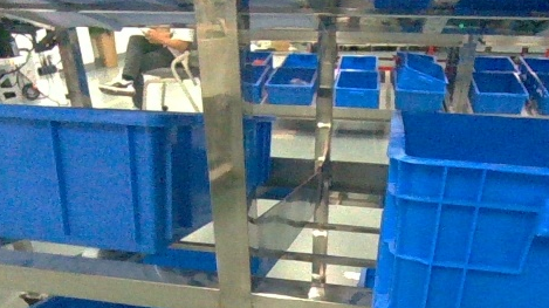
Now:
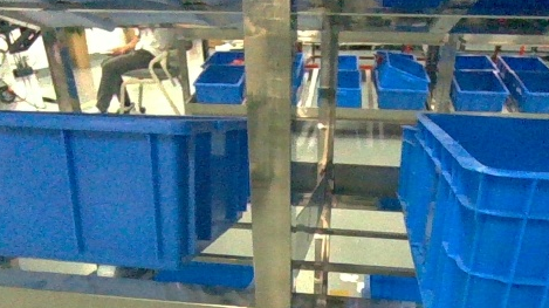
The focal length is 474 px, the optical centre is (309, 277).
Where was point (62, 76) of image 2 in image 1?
[75, 74]
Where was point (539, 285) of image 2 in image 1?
[458, 267]
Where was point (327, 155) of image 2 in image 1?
[326, 152]
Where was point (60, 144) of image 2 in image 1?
[48, 135]
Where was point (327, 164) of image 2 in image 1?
[324, 161]
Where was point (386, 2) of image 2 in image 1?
[378, 4]
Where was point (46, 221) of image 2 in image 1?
[36, 206]
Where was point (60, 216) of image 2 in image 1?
[49, 201]
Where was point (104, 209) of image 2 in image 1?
[88, 195]
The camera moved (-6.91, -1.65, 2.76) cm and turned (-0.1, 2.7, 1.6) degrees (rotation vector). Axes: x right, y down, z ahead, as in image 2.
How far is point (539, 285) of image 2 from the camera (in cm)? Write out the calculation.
Same point in image 1: (458, 267)
Lens distortion: small
Without the rotation = (458, 267) rotated by (0.1, -2.7, -1.6) degrees = (433, 263)
Shift in x = 433 - 539 = -106 px
Pixels from centre = 433 - 309 = 124 px
Depth = (focal length · move right - pixels from centre · move ahead) / shift = (474 · (-6.91) - 124 · 2.76) / (-106) = (-3275.34 - 342.24) / (-106) = -3617.58 / (-106) = 34.1 cm
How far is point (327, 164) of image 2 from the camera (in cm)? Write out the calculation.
Same point in image 1: (324, 161)
Lens distortion: small
Without the rotation = (324, 161) rotated by (0.1, -2.7, -1.6) degrees = (298, 160)
Shift in x = 298 - 327 = -29 px
Pixels from centre = 298 - 309 = -11 px
Depth = (focal length · move right - pixels from centre · move ahead) / shift = (474 · (-6.91) - (-11) · 2.76) / (-29) = (-3275.34 - (-30.36)) / (-29) = -3244.98 / (-29) = 111.9 cm
